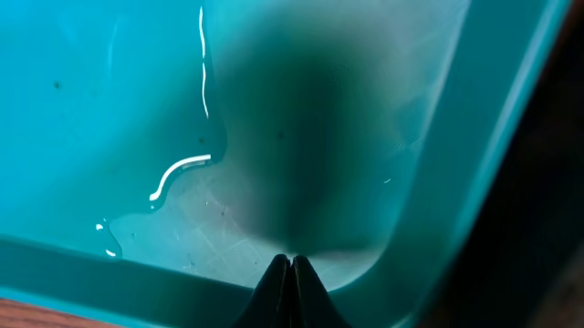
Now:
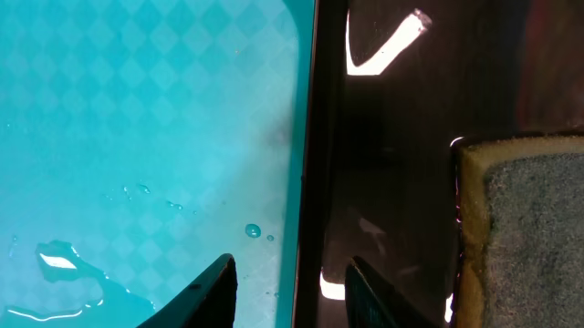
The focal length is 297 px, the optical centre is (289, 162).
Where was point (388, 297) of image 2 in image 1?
on the gripper
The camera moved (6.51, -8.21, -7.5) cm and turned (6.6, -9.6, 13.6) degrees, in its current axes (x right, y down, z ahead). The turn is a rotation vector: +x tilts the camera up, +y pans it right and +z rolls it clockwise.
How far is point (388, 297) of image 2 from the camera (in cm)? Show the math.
Match in image 1: it moves with the camera, so can't triangulate
Depth by eye ≈ 6.5 cm
